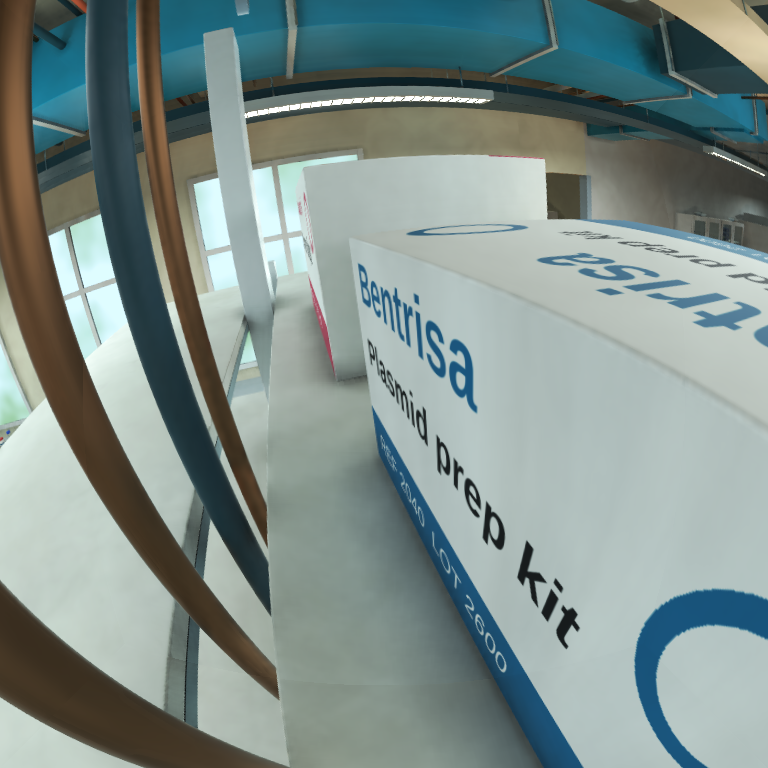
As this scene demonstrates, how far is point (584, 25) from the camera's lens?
105.4cm

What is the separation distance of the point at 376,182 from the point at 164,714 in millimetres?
389

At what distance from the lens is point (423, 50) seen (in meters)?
1.261

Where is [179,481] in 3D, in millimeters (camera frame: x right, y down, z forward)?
(-167, 80, 277)

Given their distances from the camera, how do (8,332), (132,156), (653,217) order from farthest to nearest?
1. (653,217)
2. (8,332)
3. (132,156)

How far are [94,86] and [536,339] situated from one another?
218mm

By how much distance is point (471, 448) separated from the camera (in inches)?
4.41

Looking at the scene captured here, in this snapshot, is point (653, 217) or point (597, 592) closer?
point (597, 592)

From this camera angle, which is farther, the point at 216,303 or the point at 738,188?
the point at 738,188

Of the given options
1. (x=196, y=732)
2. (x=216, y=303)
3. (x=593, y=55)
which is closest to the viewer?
(x=196, y=732)

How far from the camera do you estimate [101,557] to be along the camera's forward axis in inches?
7.94

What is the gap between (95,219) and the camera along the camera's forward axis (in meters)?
2.483

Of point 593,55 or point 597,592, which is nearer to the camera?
point 597,592

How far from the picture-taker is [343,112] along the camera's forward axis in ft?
8.809

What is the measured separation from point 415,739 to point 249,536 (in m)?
0.182

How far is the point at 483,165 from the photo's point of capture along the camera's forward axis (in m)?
0.338

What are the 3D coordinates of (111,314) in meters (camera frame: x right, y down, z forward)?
(-2.515, -0.641, 2.884)

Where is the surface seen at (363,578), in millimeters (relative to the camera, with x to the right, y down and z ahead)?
(-11, 106, 191)

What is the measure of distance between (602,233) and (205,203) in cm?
335.7

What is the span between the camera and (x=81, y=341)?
2.885 m

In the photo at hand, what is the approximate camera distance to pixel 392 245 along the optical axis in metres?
0.155

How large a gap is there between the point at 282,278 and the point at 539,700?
104.7cm

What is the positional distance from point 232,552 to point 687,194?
250.62 inches
